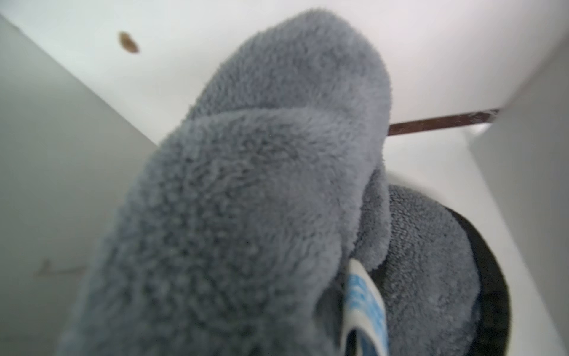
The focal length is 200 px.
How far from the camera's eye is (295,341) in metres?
0.051

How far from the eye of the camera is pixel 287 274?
56 mm

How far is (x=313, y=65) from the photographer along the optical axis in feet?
0.214

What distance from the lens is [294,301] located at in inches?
2.14

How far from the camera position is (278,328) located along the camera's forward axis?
51mm

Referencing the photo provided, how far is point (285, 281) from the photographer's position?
55 millimetres

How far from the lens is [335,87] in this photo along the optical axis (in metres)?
0.067

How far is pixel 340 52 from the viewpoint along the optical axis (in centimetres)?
6.7
